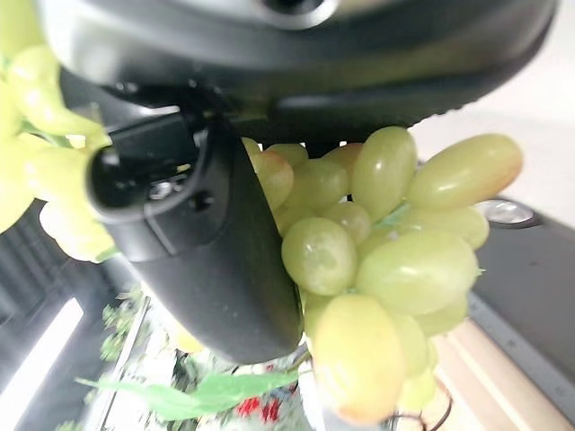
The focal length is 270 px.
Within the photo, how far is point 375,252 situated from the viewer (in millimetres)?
78

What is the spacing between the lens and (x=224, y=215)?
2.07 inches

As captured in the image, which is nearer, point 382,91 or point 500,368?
point 382,91

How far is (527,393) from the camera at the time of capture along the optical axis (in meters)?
0.42

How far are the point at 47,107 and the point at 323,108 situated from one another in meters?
0.07

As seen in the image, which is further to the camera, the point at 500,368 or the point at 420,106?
the point at 500,368

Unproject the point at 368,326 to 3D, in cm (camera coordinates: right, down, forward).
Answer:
(2.2, 2.7, 7.1)

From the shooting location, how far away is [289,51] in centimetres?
4.7

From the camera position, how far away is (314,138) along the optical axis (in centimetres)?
9.3

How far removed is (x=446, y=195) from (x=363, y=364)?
0.05 metres

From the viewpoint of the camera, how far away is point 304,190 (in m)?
0.09

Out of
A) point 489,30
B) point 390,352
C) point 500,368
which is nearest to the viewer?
point 489,30

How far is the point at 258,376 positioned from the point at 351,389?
10.7cm

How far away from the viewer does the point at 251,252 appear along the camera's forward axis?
6.2cm

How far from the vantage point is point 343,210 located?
8.8 cm

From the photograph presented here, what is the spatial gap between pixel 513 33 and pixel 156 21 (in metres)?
0.06

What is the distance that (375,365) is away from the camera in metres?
0.07

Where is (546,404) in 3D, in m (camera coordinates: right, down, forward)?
(0.405, 0.279, 0.403)

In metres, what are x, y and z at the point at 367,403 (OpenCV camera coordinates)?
(0.020, 0.043, 0.064)

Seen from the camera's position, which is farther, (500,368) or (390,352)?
(500,368)

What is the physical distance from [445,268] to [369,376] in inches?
1.25

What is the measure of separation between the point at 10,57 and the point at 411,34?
0.09 m

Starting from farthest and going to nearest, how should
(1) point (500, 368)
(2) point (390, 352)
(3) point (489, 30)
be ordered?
(1) point (500, 368) > (2) point (390, 352) > (3) point (489, 30)
